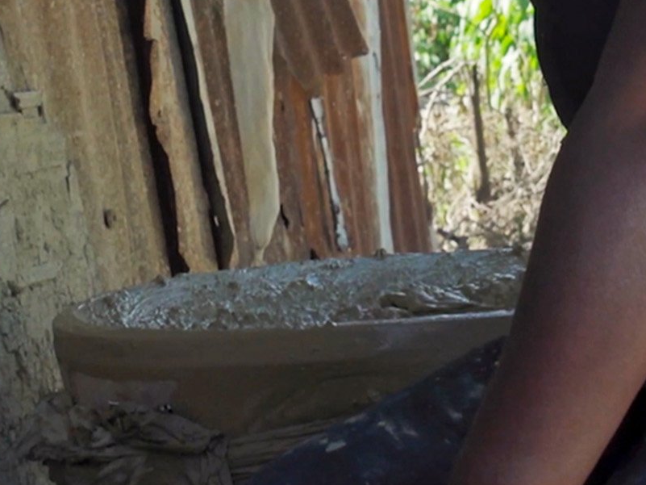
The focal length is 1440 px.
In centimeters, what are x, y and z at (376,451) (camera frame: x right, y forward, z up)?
(5, 142, -20)

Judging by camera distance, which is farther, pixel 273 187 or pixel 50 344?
pixel 273 187

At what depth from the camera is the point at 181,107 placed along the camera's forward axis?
311 cm

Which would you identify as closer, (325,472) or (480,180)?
(325,472)

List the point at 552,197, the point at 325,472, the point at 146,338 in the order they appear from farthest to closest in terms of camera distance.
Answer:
the point at 146,338
the point at 325,472
the point at 552,197

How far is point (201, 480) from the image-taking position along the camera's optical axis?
6.31 feet

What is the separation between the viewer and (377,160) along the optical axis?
448 centimetres

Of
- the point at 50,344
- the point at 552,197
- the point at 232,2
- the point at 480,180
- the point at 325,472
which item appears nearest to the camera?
the point at 552,197

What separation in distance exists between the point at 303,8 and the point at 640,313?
2843 millimetres

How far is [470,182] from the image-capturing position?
317 inches

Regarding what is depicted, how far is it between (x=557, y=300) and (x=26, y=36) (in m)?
1.78

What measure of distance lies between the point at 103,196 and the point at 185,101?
38 cm

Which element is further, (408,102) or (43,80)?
(408,102)

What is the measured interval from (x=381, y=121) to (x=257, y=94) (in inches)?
44.5

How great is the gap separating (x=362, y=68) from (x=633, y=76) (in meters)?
3.32

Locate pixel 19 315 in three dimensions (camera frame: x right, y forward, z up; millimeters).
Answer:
(-528, 2535, -127)

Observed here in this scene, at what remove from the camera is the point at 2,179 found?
8.23 ft

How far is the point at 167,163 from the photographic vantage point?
3049mm

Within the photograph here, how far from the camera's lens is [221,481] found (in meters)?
1.94

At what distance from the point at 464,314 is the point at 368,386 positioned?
0.16 meters

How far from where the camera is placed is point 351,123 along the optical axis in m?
4.28

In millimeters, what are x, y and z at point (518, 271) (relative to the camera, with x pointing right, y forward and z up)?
(308, 2278, -46)

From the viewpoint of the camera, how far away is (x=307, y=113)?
3934 millimetres
